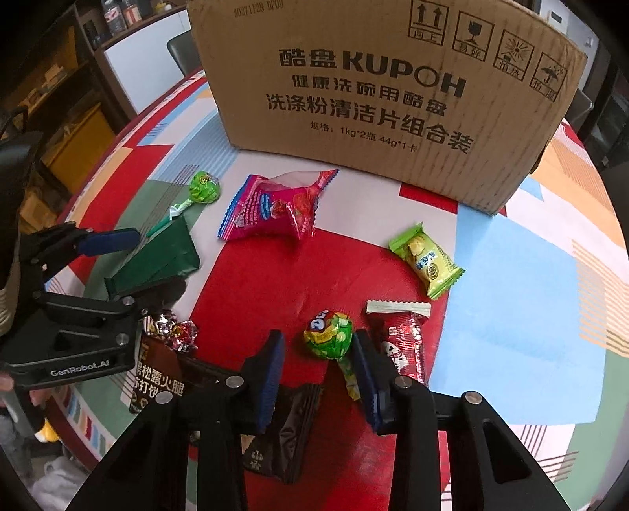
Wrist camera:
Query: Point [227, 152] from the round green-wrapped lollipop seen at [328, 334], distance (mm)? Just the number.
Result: 190
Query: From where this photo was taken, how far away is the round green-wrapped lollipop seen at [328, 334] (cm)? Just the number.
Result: 10.5
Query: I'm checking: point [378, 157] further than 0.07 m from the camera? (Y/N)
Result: Y.
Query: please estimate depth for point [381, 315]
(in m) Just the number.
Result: 0.120
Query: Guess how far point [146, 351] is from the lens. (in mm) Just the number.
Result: 116
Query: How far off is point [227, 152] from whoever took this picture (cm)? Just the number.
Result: 19.7
